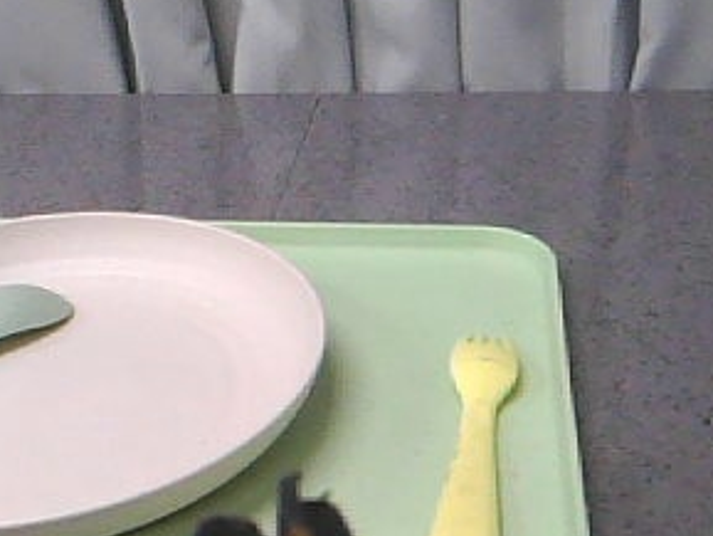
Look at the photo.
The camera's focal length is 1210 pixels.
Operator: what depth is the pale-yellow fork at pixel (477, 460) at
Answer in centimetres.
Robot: ~42.5 centimetres
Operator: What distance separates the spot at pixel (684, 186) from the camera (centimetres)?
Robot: ~64.2 centimetres
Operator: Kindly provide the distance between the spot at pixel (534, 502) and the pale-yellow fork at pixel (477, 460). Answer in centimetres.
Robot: ~2.5 centimetres
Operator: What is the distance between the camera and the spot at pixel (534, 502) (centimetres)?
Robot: ~41.1 centimetres
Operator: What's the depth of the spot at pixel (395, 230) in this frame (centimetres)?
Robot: ~57.9 centimetres
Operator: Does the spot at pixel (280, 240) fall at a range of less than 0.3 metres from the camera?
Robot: No
